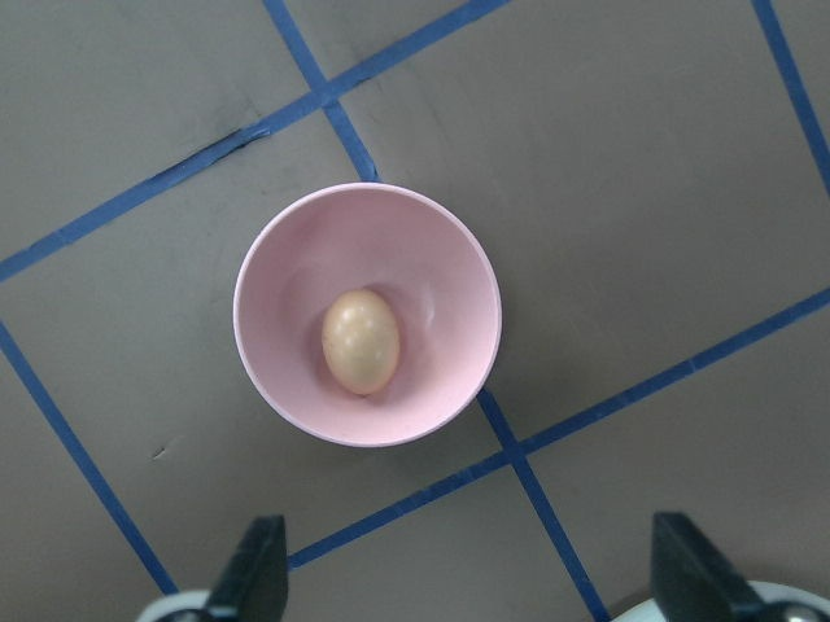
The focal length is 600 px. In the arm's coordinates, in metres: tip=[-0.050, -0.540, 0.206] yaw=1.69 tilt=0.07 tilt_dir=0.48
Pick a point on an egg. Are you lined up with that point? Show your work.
Egg: at (361, 336)
Where the gripper would land: (432, 360)
Offset right in the image ≈ -0.039 m
Offset up in the image ≈ 0.018 m
Image right, in the arm's axes = (cos(yaw), sin(yaw)) = (cos(1.69), sin(1.69)) = (-0.119, 0.993)
Image up, in the arm's axes = (-sin(yaw), cos(yaw)) = (-0.993, -0.119)
Move = offset right × image right + offset up × image up = -0.039 × (-0.119, 0.993) + 0.018 × (-0.993, -0.119) = (-0.013, -0.041) m
Target = tip + move = (-0.050, -0.540) + (-0.013, -0.041) = (-0.063, -0.581) m
Distance to move = √((-0.013)² + (-0.041)²) = 0.043 m
Lined up (within 0.02 m)? 0.043 ≥ 0.02, so no
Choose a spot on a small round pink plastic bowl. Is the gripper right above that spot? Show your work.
Small round pink plastic bowl: at (384, 239)
Where the gripper would land: (432, 360)
Offset right in the image ≈ -0.026 m
Offset up in the image ≈ 0.069 m
Image right, in the arm's axes = (cos(yaw), sin(yaw)) = (cos(1.69), sin(1.69)) = (-0.119, 0.993)
Image up, in the arm's axes = (-sin(yaw), cos(yaw)) = (-0.993, -0.119)
Move = offset right × image right + offset up × image up = -0.026 × (-0.119, 0.993) + 0.069 × (-0.993, -0.119) = (-0.065, -0.034) m
Target = tip + move = (-0.050, -0.540) + (-0.065, -0.034) = (-0.115, -0.574) m
Distance to move = √((-0.065)² + (-0.034)²) = 0.073 m
Lined up (within 0.02 m)? 0.073 ≥ 0.02, so no
